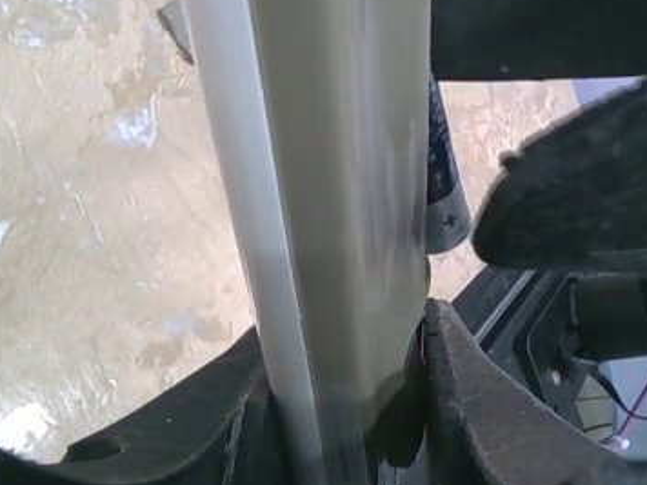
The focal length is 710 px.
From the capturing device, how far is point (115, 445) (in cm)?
7.9

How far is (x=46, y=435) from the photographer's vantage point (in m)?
0.209

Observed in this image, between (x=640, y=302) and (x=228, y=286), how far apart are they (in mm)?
324

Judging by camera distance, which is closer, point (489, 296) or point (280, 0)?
point (280, 0)

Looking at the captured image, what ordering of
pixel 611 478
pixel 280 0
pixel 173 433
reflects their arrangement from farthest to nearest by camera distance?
pixel 173 433 > pixel 280 0 > pixel 611 478

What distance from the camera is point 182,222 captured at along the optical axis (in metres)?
0.261

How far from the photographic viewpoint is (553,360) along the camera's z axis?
0.473 metres

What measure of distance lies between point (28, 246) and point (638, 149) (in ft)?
0.621

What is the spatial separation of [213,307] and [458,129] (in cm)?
25.1

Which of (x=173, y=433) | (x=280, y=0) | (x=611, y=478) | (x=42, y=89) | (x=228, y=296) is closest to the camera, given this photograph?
(x=611, y=478)

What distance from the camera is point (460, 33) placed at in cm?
9.5

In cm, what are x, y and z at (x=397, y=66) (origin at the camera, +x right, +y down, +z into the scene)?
(0.7, -1.7, 6.8)

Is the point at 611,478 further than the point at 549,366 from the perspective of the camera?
No

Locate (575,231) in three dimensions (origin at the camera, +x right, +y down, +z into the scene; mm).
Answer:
(25, -1, 68)

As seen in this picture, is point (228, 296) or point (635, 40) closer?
point (635, 40)

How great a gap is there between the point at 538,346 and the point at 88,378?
32.0 centimetres

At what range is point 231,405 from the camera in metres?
0.091

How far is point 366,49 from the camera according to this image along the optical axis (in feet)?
0.200

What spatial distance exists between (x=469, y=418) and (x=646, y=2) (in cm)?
6.2

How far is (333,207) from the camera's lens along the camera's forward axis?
0.069 metres

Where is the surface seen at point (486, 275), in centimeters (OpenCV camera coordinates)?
(10.4, 2.1, 44.6)

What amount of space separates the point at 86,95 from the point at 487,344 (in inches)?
11.07

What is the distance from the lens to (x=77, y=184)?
0.756 ft
